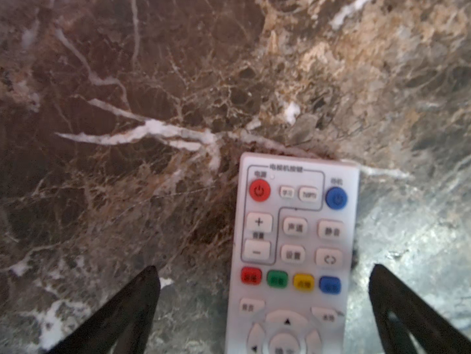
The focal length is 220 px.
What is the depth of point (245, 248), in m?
0.09
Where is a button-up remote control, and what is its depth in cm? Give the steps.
Pixel: (294, 233)
Opposite edges: (232, 253), (350, 262)
Size in the image = sqrt((350 - 232)^2 + (262 - 253)^2) = 118 px
True size ≈ 4.9 cm
Depth = focal length * true size / size in the image = 220 * 4.9 / 118 = 9.1 cm
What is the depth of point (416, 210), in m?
0.10
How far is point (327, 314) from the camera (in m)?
0.09
